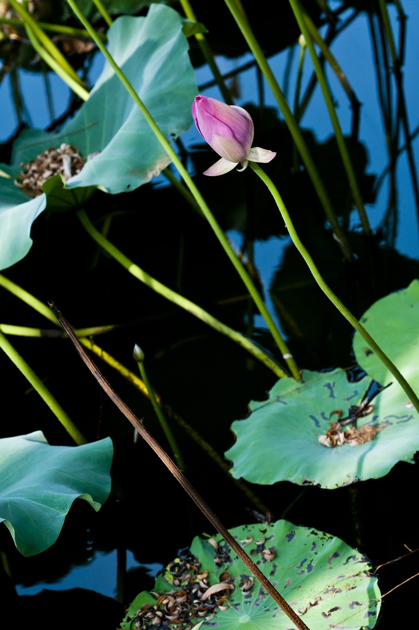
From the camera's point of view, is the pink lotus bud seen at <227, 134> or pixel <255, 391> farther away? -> pixel <255, 391>
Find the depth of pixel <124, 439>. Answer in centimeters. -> 144.9
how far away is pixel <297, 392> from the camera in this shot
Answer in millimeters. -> 1364
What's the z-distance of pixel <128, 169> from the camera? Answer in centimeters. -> 147.5
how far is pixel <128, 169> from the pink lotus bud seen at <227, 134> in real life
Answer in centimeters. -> 50.6
